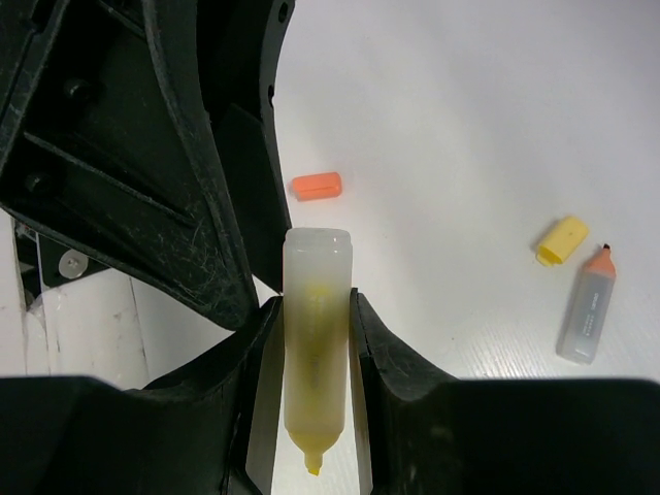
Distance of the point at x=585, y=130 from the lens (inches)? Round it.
about 15 inches
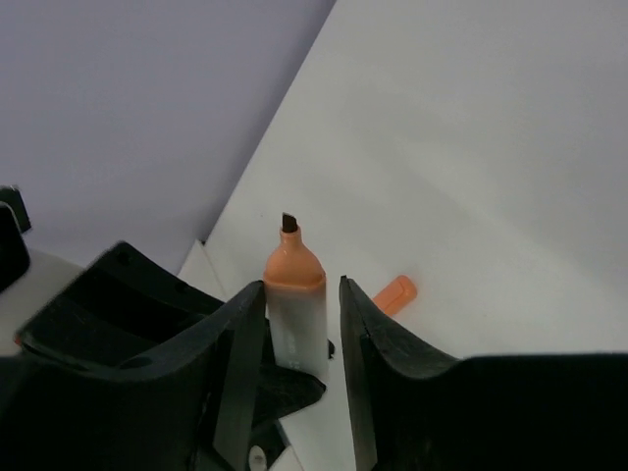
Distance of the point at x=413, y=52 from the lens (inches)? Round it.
about 16 inches
